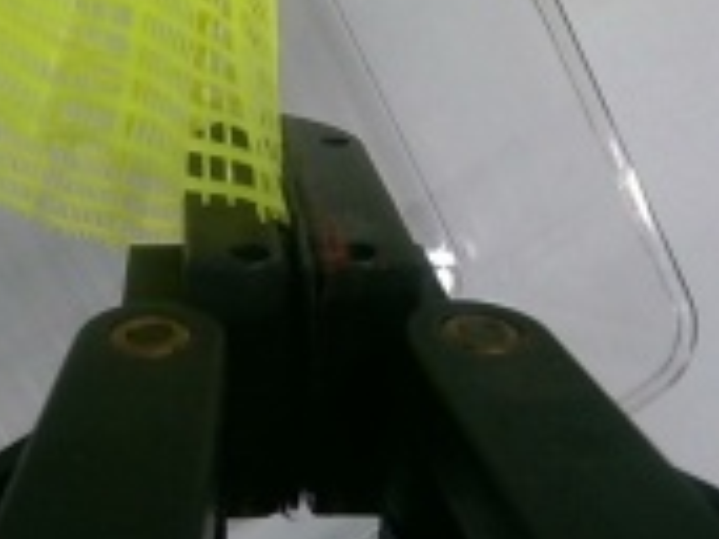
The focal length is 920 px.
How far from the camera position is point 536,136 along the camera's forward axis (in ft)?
0.773

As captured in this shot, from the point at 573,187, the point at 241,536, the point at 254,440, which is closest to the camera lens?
the point at 254,440

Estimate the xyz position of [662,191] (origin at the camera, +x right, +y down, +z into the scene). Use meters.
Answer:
(0.077, -0.020, 0.251)

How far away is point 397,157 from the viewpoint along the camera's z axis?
0.222 m

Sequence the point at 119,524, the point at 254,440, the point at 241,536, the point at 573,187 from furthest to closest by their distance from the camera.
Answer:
1. the point at 573,187
2. the point at 241,536
3. the point at 254,440
4. the point at 119,524

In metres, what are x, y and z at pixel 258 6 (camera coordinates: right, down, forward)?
(-0.012, -0.032, 0.110)

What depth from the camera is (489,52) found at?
0.228 metres

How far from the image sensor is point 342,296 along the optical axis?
0.288 ft

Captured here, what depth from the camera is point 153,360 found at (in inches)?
2.99

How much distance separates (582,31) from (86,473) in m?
0.204

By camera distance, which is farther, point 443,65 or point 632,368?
point 632,368

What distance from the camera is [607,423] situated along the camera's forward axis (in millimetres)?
73

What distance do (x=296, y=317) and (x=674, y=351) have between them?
189mm

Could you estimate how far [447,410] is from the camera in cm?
7.4

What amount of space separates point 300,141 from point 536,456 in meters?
0.066

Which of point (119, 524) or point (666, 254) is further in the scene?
point (666, 254)

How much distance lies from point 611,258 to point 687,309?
0.028 meters

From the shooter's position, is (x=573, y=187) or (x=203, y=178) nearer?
(x=203, y=178)

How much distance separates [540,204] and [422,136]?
3.7 centimetres

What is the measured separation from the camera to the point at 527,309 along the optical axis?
241 millimetres

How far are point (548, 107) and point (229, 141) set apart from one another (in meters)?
0.143

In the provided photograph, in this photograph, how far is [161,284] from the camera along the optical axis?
94mm

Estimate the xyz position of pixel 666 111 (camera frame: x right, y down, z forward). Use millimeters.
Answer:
(78, -41, 249)
